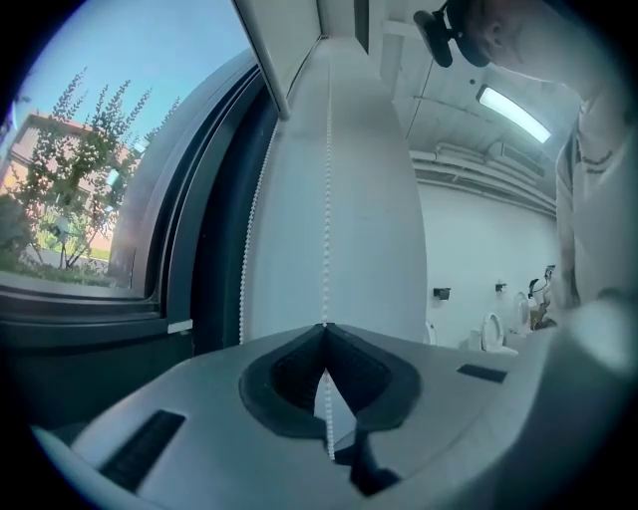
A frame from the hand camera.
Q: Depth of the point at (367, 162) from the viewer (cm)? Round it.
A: 19 cm
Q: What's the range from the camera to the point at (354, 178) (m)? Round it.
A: 0.19 m
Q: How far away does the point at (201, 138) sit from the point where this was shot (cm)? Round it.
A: 14 cm
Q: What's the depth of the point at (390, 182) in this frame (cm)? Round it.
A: 18 cm
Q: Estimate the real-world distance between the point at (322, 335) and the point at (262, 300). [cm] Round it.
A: 11 cm
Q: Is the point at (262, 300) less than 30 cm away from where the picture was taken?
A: yep
